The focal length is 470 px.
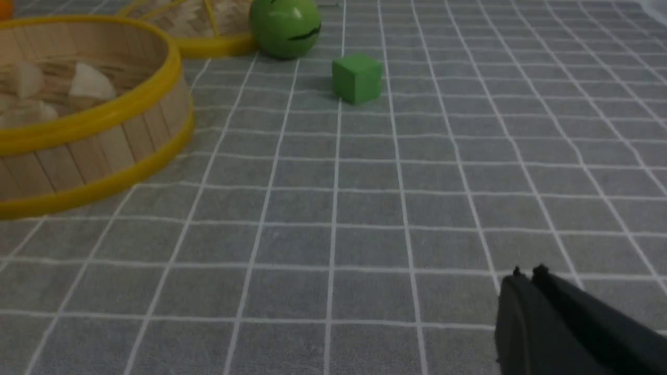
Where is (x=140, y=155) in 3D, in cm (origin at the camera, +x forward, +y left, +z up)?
(34.8, 14.2, 2.7)

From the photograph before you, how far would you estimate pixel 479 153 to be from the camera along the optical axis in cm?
38.7

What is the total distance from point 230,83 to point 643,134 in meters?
0.393

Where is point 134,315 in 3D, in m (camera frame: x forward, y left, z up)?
(0.257, 0.107, -0.067)

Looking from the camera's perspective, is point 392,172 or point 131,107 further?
point 392,172

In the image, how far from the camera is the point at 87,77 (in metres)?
0.398

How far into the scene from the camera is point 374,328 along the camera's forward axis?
25.0 centimetres

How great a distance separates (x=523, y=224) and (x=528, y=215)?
0.011 m

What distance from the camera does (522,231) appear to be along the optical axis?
1.022 ft

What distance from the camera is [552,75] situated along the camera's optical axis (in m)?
0.517

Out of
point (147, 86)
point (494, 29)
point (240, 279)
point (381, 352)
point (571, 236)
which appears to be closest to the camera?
point (381, 352)

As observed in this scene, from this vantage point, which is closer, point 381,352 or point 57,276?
point 381,352

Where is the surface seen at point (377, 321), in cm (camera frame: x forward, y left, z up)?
(25.4, -2.4, -6.9)

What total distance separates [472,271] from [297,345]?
113mm

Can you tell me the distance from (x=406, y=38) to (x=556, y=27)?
0.691 ft

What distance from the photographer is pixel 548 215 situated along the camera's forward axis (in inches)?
12.77

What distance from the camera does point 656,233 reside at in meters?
0.311

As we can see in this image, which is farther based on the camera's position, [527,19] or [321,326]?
[527,19]

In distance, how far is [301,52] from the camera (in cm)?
54.6

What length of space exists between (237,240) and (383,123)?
0.190 metres

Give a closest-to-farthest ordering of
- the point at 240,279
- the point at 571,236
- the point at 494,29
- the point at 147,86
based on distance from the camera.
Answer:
the point at 240,279 → the point at 571,236 → the point at 147,86 → the point at 494,29

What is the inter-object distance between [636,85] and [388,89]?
260 mm

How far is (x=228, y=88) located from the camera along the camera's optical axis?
48.7cm
